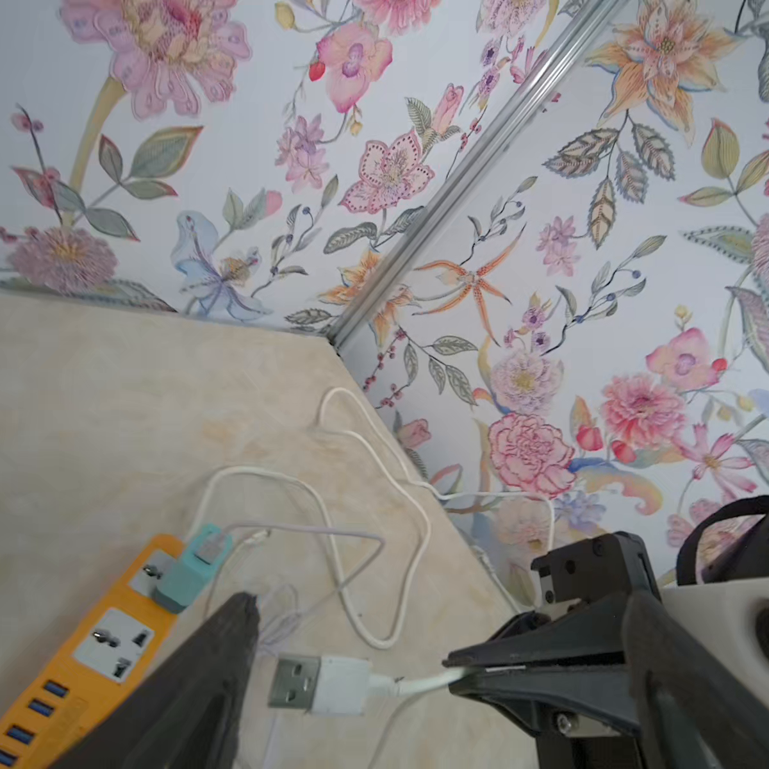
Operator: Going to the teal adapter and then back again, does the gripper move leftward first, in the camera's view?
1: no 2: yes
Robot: 2
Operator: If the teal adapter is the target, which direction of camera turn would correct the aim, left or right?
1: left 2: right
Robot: 1
